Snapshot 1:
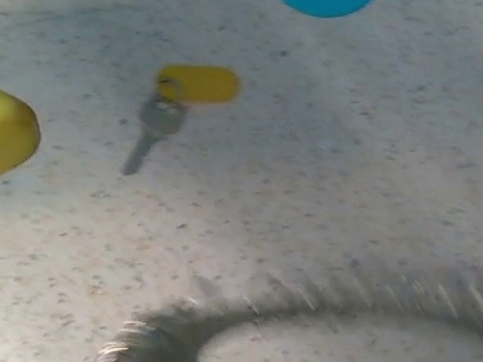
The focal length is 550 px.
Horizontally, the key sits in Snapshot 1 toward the left.
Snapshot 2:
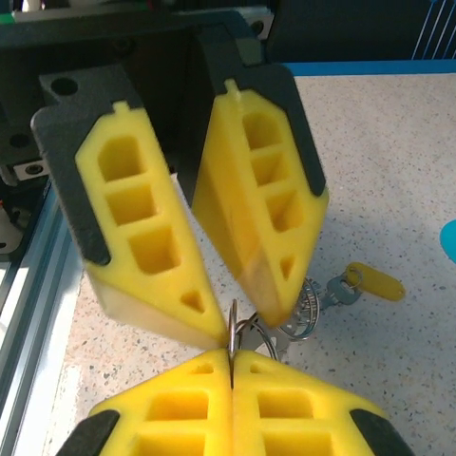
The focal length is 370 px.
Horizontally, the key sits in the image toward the right.
